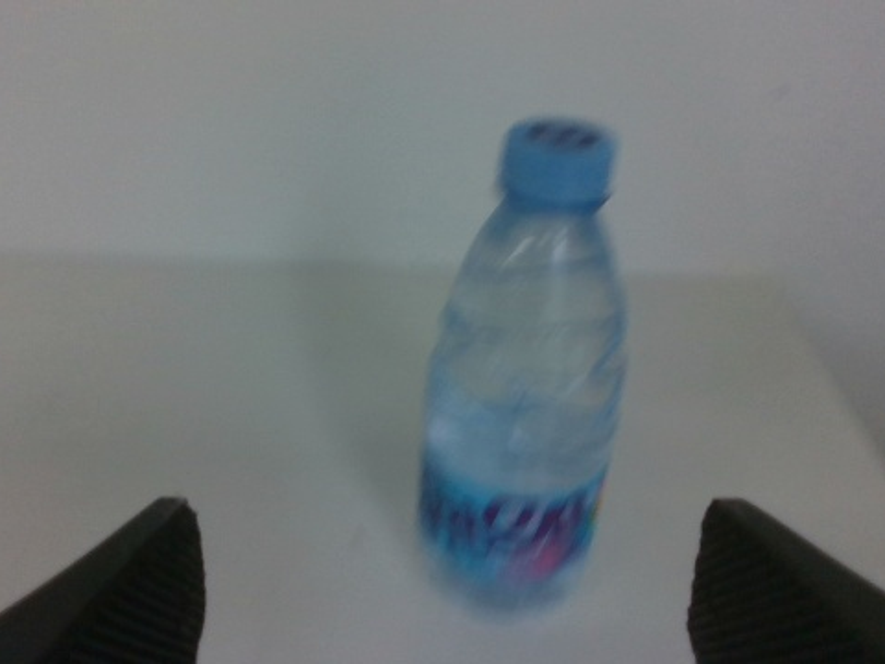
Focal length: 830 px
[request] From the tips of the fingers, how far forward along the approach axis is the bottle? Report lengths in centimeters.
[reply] Roughly 12.4 centimetres.
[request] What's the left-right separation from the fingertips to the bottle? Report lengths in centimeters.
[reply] Should be 2.8 centimetres to the right.
